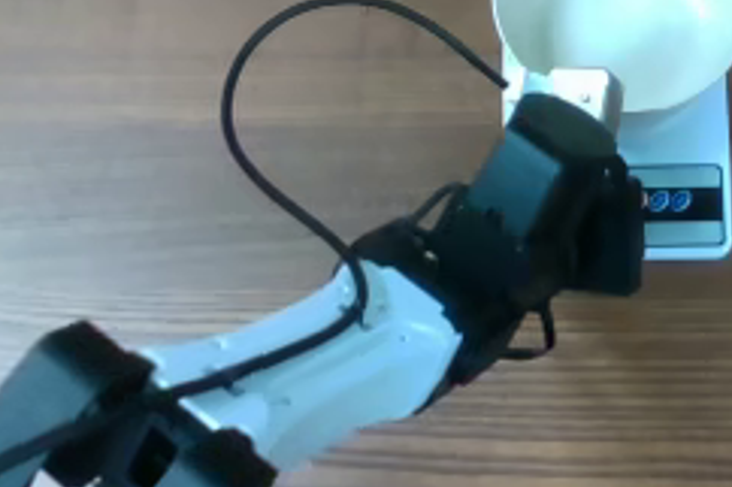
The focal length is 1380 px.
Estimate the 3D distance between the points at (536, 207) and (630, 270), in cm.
13.9
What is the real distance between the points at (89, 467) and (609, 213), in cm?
37.1
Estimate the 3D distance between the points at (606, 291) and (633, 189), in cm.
6.3
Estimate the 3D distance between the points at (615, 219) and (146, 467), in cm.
36.7
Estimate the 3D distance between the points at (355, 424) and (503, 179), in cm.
14.9
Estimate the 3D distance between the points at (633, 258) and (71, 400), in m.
0.396
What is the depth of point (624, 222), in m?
0.789
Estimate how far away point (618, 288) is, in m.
0.800
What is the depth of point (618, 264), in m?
0.797
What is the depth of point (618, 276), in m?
0.798
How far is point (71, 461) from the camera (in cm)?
49.3
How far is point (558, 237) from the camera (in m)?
0.708
